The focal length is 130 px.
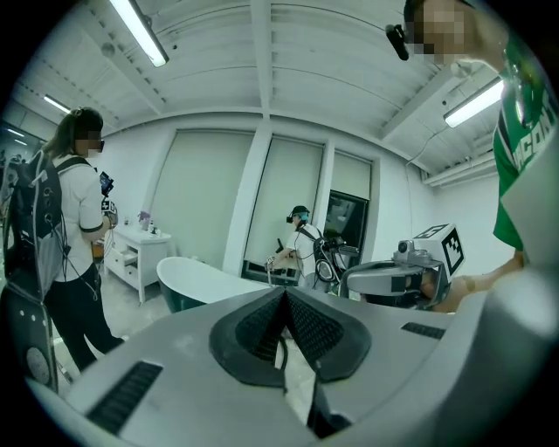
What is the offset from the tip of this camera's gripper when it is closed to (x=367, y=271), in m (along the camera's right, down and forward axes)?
(0.104, 0.012, 0.042)

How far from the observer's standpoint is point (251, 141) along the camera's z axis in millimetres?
1755

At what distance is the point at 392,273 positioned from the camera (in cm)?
13.1

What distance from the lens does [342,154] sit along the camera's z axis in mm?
1788

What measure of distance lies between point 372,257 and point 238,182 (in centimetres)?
204.8

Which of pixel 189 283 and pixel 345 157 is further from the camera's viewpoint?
pixel 345 157

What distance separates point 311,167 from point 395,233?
5.024ft

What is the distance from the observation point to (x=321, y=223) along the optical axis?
60.76 inches

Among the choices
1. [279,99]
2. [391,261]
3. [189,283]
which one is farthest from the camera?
[279,99]

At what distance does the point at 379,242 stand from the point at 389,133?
145.7 centimetres

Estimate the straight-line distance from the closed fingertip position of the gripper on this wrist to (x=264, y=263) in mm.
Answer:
1667

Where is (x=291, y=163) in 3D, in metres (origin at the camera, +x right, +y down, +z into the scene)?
(0.121, -0.831, 1.763)

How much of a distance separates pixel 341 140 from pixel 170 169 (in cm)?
265.6

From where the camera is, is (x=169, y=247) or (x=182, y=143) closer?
(x=169, y=247)

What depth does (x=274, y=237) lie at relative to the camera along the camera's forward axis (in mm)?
1712

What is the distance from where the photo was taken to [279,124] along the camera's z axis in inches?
62.80

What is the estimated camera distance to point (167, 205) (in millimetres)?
1639

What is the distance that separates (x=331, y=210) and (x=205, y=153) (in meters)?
2.069

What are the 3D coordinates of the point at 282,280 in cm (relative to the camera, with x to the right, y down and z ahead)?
(-0.2, 80.5, 173.8)

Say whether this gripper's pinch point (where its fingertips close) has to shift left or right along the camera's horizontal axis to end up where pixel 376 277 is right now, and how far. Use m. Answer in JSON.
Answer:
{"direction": "right", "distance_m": 0.110}

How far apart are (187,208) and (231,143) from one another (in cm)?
115.3

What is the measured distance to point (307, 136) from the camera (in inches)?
66.54

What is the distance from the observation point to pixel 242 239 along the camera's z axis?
4.983 feet

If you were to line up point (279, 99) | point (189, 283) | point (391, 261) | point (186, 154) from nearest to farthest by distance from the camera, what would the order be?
point (391, 261)
point (189, 283)
point (279, 99)
point (186, 154)

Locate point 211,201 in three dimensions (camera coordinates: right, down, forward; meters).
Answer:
(-0.974, -0.295, 1.677)

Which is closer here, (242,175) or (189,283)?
(189,283)

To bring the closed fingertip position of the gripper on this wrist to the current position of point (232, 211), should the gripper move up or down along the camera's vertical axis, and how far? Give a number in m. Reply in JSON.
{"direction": "up", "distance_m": 0.198}
